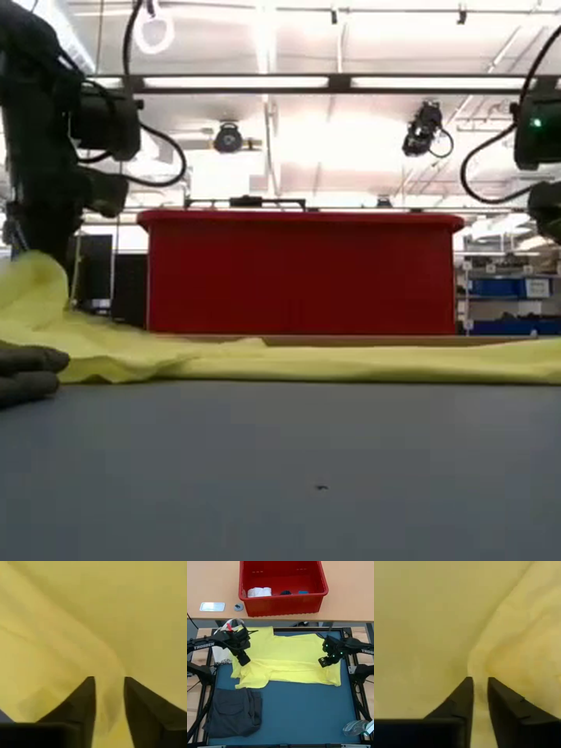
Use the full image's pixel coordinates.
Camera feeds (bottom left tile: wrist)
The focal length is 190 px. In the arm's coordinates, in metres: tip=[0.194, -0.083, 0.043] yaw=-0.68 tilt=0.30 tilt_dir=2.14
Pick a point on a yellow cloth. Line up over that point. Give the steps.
Yellow cloth: pixel (106, 664)
Spot straight below the gripper: (119, 659)
Gap right in the picture ≈ -0.011 m
Gap up in the picture ≈ -0.006 m
Picture right, in the arm's axes = (cos(yaw), sin(yaw)) = (cos(-0.68), sin(-0.68)) = (0.778, -0.629)
Picture up, in the arm's axes = (-sin(yaw), cos(yaw)) = (0.629, 0.778)
Move = gap right · picture right + gap up · picture up = -0.011 · (0.778, -0.629) + (-0.006) · (0.629, 0.778) = (-0.012, 0.002) m
Goal = tip + move = (0.194, -0.083) + (-0.012, 0.002) = (0.182, -0.081) m
Distance to move = √((-0.012)² + 0.002²) = 0.012 m
Lined up before moving (within 0.02 m)? 0.012 < 0.02, so yes
